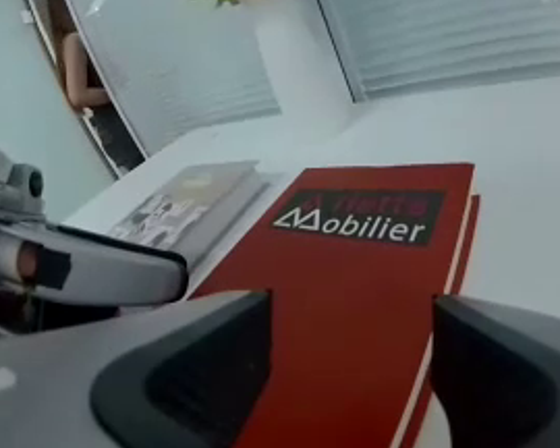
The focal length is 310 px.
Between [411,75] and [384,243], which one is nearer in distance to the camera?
[384,243]

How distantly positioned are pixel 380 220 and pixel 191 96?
2.615 feet

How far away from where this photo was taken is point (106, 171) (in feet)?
6.98

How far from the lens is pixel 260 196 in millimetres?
391

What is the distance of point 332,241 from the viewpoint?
205 mm

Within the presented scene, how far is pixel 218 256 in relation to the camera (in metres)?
0.33

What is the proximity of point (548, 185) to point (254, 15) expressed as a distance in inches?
15.29

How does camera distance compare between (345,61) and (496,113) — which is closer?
(496,113)

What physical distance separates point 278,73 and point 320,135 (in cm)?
10.6

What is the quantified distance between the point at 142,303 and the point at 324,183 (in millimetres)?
166

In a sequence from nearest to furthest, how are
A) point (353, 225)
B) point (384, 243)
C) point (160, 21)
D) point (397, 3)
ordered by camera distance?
point (384, 243), point (353, 225), point (397, 3), point (160, 21)

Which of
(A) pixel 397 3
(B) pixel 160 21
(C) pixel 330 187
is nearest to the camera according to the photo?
(C) pixel 330 187

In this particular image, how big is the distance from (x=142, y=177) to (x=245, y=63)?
1.162 ft

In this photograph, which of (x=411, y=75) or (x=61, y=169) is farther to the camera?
(x=61, y=169)

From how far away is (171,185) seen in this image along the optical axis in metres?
0.44

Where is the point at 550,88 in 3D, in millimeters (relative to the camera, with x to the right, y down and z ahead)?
(325, -149, 262)

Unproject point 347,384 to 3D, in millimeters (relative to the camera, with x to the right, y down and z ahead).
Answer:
(26, 70, 132)

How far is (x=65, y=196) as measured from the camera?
1.99 meters

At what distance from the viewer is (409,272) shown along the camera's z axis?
15.9cm

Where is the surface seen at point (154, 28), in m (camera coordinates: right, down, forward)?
(-0.371, -0.511, 0.744)

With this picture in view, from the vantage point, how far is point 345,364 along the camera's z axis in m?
0.14

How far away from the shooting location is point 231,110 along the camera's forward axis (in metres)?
0.77

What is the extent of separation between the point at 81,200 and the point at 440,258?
2.39m
